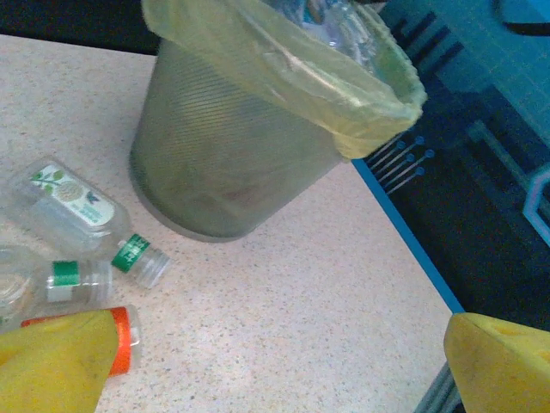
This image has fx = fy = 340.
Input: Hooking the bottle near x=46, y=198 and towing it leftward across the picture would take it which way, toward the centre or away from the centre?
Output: away from the centre
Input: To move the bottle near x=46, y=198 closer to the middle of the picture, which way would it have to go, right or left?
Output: right
